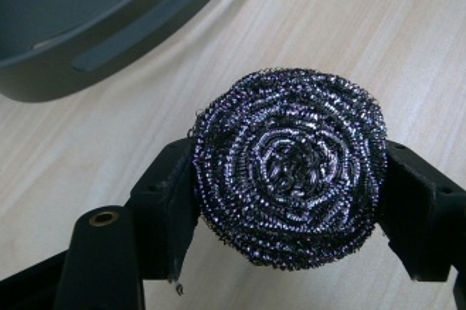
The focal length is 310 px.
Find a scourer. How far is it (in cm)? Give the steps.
Position in the image: (288, 135)
Edges: (285, 70), (293, 270)
Span in the image = √((293 − 285)² + (270 − 70)²) = 200 px
Real span ≈ 4.8 cm
Distance from the camera = focal length × real span ÷ span in the image = 310 × 4.8 ÷ 200 = 7.4 cm
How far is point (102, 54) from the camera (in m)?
0.151
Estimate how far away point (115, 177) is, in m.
0.155
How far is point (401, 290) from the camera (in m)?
0.148
